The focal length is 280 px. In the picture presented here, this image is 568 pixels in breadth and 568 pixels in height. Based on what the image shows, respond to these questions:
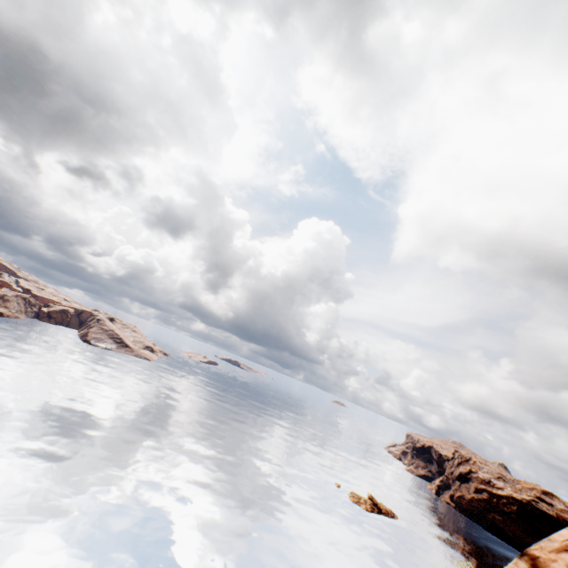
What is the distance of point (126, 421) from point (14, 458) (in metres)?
22.9

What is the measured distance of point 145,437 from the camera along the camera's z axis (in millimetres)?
51156

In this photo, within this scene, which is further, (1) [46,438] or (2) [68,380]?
(2) [68,380]

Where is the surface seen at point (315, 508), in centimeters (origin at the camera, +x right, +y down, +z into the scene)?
(550, 3929, 4959)

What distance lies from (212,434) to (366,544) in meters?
37.1

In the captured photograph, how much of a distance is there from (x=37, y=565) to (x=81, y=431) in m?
25.7

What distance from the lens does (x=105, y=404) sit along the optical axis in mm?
59312

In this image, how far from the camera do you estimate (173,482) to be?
134ft

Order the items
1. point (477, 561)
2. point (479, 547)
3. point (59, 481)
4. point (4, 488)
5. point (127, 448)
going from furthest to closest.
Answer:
point (479, 547)
point (477, 561)
point (127, 448)
point (59, 481)
point (4, 488)

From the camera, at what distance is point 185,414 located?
73438 mm

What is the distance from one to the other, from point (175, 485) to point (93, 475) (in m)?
10.7

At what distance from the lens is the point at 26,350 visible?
74375 mm

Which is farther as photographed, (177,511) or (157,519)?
(177,511)

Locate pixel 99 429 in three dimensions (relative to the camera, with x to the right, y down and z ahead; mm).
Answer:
(-30943, 24530, 47719)

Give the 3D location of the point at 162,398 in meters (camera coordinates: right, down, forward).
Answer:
(-33.49, 31.77, 78.50)

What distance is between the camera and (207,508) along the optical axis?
3791 cm

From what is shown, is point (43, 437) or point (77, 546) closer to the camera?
point (77, 546)

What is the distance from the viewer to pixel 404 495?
76938 mm

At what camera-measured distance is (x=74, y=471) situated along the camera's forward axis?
1374 inches

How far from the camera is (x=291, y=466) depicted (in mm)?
65625

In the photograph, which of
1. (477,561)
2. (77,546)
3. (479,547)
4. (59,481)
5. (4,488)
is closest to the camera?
(77,546)

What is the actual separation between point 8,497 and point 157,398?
5143cm

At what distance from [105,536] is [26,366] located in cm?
5398
